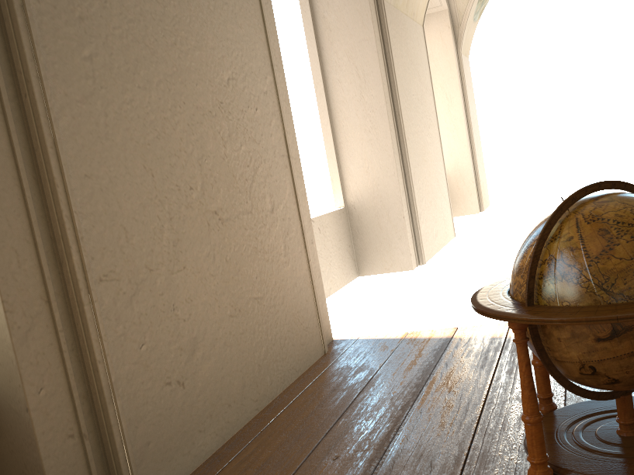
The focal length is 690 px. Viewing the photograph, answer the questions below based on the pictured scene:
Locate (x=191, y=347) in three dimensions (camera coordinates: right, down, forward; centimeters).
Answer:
(-82, 72, 451)

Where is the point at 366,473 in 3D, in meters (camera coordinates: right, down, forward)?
(0.28, 1.33, 3.83)

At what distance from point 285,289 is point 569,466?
133 inches

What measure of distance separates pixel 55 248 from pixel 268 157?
268cm

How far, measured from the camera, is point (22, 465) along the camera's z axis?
3.38m

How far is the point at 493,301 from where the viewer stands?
3.14 m

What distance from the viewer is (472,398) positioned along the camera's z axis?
15.4 feet

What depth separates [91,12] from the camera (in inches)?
160

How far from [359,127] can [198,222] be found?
623cm

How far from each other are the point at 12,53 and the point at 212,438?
2.63m

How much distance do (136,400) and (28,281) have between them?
37.3 inches

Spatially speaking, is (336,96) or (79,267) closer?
(79,267)

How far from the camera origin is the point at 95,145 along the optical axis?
154 inches

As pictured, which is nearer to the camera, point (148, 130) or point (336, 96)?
point (148, 130)

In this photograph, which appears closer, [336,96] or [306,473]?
[306,473]

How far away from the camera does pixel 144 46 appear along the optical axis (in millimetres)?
4519

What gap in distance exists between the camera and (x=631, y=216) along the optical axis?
9.28ft

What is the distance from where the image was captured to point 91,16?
406 centimetres

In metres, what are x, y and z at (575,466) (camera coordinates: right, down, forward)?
(1.14, 1.01, 2.96)

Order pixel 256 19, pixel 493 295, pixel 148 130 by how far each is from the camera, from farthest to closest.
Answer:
pixel 256 19 → pixel 148 130 → pixel 493 295

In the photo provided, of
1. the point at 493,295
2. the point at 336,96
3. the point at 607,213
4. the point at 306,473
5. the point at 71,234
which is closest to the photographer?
the point at 607,213

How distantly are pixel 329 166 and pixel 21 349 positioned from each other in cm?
785

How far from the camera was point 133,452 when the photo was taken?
383cm
